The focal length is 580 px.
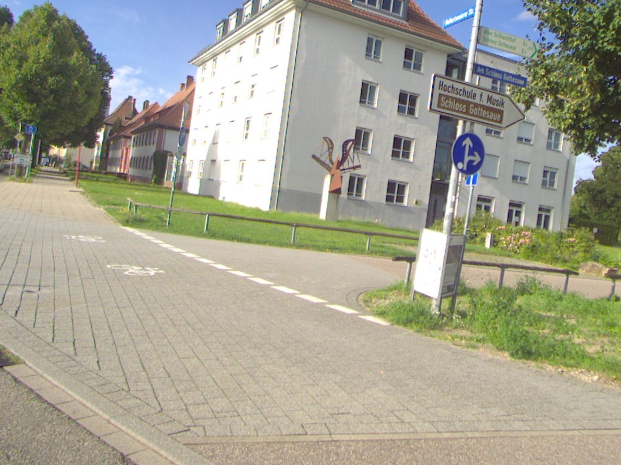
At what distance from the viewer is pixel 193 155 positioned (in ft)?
168

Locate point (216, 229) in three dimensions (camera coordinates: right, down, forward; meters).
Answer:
(-2.88, -0.10, 18.25)

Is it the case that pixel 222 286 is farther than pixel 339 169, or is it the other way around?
pixel 339 169

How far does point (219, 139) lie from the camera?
4417cm

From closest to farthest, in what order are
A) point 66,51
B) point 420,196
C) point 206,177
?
1. point 420,196
2. point 66,51
3. point 206,177

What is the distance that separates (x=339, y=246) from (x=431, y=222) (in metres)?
21.0

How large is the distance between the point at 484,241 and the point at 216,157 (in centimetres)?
2236

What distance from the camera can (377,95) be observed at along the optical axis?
34.5 m

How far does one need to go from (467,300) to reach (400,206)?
25.6 meters

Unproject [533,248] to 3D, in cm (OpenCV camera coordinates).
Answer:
(1069, 72, 2708)

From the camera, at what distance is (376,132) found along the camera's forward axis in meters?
34.7

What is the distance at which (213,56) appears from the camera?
157 ft

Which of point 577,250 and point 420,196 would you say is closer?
point 577,250

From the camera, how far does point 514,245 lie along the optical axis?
27449 millimetres

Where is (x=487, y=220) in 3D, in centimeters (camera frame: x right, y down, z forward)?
(937, -61, 3008)

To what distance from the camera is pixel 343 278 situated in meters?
11.9

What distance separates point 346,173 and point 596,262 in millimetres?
15061

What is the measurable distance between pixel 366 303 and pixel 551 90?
5.20 meters

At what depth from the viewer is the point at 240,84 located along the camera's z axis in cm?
4044

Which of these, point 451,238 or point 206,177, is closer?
point 451,238

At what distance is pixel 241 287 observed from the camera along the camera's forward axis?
29.5ft

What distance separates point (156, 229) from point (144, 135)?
65.9m

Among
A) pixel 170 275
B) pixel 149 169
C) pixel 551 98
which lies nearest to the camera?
pixel 170 275
